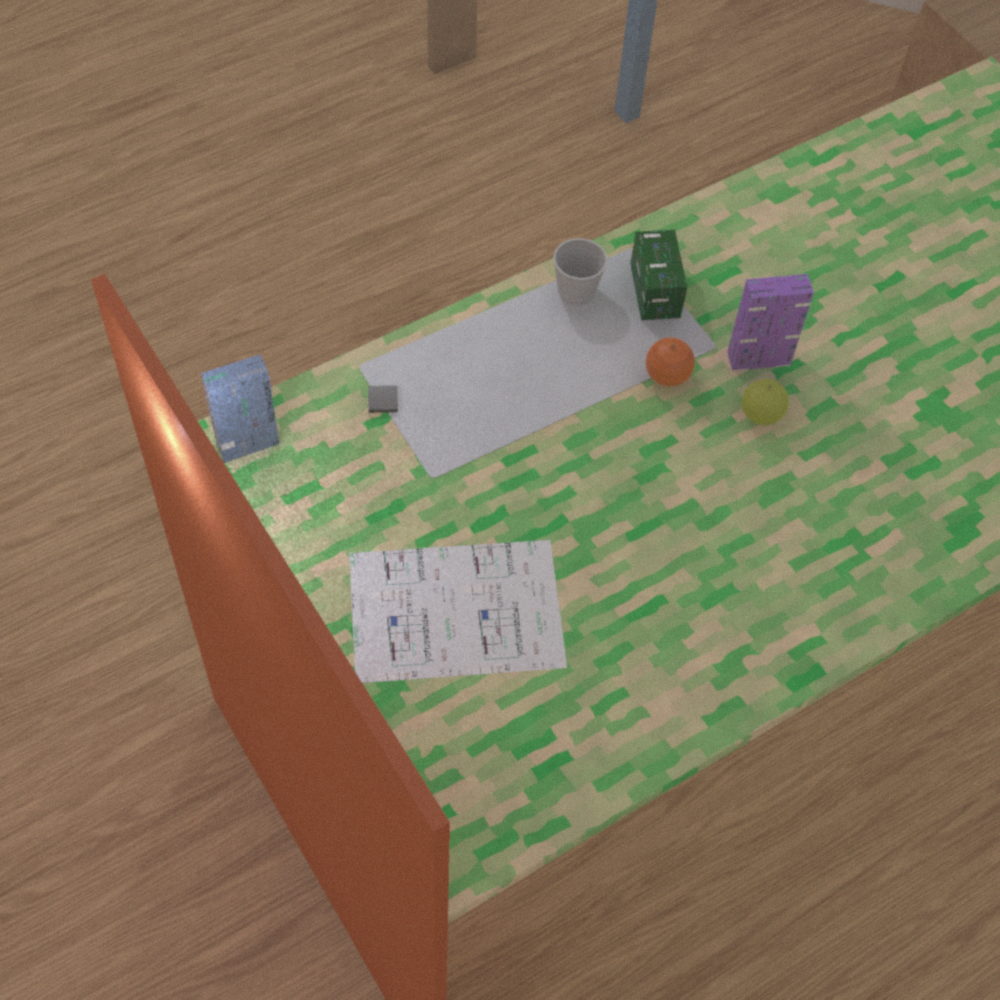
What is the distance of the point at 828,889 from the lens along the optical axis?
2.94 meters

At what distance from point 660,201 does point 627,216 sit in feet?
0.34

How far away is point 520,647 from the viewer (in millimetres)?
2159

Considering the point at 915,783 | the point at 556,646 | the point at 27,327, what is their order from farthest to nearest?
the point at 27,327 > the point at 915,783 > the point at 556,646

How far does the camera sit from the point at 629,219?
3.85 meters

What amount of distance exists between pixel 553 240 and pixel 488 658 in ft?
6.17

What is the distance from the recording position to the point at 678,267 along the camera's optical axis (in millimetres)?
2439

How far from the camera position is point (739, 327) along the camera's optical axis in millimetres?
2366

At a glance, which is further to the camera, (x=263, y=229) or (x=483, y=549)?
(x=263, y=229)

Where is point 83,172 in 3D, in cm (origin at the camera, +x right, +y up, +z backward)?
(-106.0, 83.3, -387.1)

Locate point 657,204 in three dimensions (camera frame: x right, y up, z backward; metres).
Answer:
(0.402, 0.754, -3.882)

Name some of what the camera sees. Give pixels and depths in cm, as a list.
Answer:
- cup (579, 270): 250.8 cm

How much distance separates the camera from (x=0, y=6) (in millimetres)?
4187

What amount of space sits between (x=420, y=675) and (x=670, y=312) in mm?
754

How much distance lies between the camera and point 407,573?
2.22 meters

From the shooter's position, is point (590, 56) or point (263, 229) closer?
point (263, 229)

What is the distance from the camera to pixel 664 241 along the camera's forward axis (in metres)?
2.47

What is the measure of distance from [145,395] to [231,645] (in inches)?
21.82
